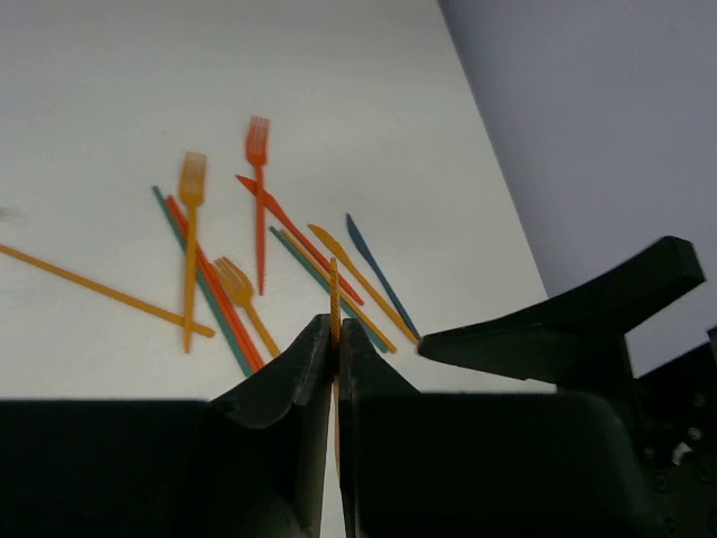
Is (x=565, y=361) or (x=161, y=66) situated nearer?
(x=565, y=361)

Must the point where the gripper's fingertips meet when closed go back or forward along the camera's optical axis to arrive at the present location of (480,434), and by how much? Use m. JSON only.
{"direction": "back", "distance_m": 0.117}

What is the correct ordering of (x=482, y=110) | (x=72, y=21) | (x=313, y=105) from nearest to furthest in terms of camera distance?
1. (x=72, y=21)
2. (x=313, y=105)
3. (x=482, y=110)

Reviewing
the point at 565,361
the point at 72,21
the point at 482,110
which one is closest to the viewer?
the point at 565,361

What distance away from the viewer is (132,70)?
0.385m

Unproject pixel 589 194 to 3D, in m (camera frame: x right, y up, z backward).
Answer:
(0.349, 0.120, -0.643)

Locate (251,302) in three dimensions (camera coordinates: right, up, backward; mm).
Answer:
(-96, -25, -411)

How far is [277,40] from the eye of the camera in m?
0.481

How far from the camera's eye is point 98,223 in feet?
1.146

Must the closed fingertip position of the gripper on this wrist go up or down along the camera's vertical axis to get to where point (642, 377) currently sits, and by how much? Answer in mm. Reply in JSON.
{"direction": "down", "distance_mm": 28}

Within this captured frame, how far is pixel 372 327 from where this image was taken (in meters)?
0.483

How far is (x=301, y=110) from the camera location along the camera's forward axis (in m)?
0.484

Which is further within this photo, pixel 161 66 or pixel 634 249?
pixel 634 249

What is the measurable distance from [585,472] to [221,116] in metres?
0.455

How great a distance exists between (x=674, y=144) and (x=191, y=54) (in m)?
0.582

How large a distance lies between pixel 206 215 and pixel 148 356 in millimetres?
134

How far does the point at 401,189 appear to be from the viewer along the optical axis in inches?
21.68

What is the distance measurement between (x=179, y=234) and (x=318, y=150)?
0.186 m

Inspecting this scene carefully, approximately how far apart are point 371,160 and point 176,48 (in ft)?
0.775

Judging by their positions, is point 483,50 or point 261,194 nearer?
point 261,194

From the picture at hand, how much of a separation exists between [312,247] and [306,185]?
0.068 meters

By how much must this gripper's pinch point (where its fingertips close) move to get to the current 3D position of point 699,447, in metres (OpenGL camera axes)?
(0.136, -0.048, -0.014)

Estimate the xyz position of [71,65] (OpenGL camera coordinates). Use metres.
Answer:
(-0.234, 0.173, -0.357)

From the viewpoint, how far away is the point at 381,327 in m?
0.494

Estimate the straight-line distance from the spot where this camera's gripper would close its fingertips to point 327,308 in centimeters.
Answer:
31.0

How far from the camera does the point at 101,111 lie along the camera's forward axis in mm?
365

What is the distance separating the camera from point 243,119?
44.0cm
